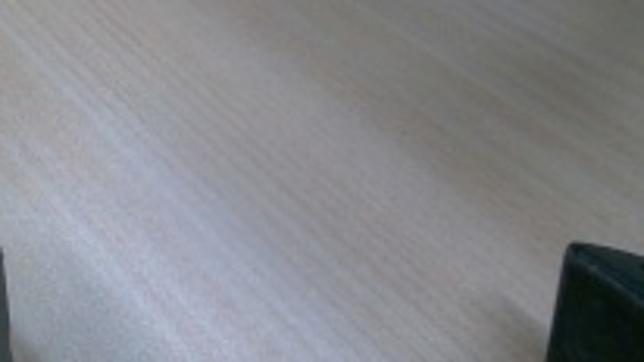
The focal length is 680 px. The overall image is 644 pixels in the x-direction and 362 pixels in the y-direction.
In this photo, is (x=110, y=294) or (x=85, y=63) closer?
(x=110, y=294)

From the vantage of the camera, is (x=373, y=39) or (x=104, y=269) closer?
(x=104, y=269)

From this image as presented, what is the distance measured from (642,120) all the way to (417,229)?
50 millimetres

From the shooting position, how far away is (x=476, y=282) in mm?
113

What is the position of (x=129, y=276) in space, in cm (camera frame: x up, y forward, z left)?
(-1.5, 10.6, 3.1)

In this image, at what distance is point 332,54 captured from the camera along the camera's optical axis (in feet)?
0.45

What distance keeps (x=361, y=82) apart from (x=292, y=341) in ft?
0.18

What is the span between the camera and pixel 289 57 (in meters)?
0.14

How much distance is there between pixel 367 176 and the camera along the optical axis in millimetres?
123

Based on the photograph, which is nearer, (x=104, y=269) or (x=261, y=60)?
(x=104, y=269)

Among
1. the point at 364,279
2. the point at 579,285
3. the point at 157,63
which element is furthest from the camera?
the point at 157,63

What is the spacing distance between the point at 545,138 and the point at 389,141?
0.03 m

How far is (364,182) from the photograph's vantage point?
0.399 feet

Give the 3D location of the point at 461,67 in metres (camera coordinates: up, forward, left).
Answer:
(0.022, 0.139, -0.026)

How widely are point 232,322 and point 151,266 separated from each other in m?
0.02

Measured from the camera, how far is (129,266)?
0.352 feet

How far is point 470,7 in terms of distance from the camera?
14.8cm

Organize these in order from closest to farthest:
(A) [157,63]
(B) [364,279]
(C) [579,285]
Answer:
1. (C) [579,285]
2. (B) [364,279]
3. (A) [157,63]

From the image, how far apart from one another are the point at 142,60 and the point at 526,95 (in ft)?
0.24

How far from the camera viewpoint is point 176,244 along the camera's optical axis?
110 mm

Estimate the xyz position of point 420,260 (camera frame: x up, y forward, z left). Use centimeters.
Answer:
(-1.3, 11.5, -1.6)

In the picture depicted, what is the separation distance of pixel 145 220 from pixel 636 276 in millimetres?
72

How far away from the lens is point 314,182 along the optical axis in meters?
0.12
